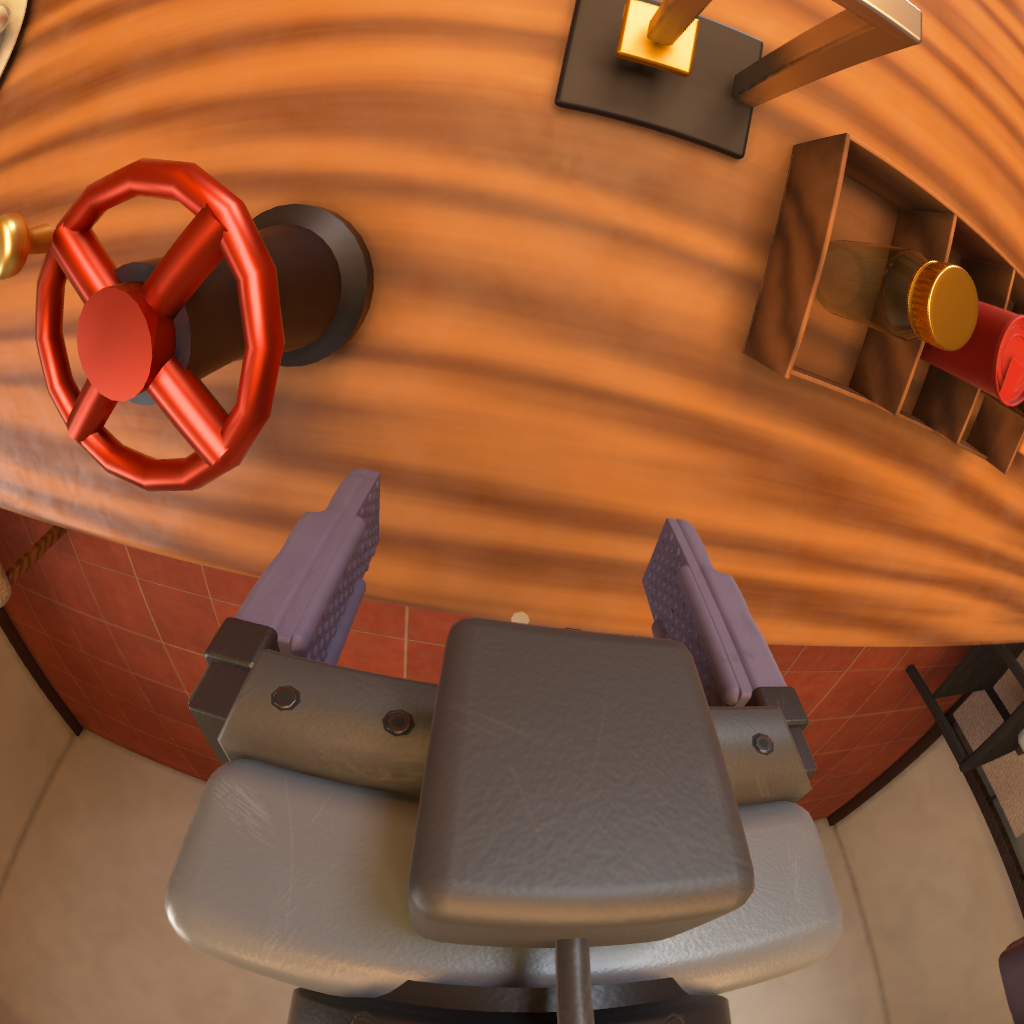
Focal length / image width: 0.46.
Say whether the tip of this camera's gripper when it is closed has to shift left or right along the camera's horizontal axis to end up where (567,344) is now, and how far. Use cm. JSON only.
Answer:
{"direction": "right", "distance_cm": 2.7}

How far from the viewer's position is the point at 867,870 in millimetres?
2099

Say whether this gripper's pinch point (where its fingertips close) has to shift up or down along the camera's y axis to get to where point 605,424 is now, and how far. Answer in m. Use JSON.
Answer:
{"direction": "up", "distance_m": 0.056}

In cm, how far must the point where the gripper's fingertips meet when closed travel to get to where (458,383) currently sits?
12.5

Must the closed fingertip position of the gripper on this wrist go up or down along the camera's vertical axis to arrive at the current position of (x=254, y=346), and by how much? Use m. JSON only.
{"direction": "up", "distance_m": 0.050}

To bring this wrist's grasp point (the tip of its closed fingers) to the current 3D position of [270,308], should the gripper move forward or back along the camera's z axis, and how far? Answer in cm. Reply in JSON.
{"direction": "back", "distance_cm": 5.2}

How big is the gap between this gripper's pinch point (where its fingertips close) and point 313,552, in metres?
0.072

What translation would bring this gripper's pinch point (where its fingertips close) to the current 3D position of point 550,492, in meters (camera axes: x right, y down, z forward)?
(0.021, -0.018, 0.129)

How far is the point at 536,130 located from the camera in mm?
179

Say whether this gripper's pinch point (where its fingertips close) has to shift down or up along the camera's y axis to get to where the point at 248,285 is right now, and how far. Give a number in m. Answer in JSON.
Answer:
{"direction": "up", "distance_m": 0.065}

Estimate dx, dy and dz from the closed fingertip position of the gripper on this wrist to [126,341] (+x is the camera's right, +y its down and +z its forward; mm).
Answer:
(-114, -55, -59)

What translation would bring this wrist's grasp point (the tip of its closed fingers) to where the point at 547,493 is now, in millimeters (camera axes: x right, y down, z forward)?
(19, -17, 129)

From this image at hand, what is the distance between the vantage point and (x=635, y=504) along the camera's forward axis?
0.291 metres

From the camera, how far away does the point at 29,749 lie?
1.673 metres

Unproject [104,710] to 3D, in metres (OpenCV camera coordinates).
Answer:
(-2.561, 1.247, 2.011)

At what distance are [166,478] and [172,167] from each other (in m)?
0.099

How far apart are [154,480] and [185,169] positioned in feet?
0.331

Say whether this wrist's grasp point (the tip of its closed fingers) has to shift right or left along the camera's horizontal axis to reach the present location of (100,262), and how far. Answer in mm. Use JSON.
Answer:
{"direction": "left", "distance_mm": 131}

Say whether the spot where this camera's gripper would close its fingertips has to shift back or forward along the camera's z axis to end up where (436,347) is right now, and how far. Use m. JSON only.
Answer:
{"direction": "forward", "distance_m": 0.083}

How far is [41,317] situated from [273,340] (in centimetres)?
10.3
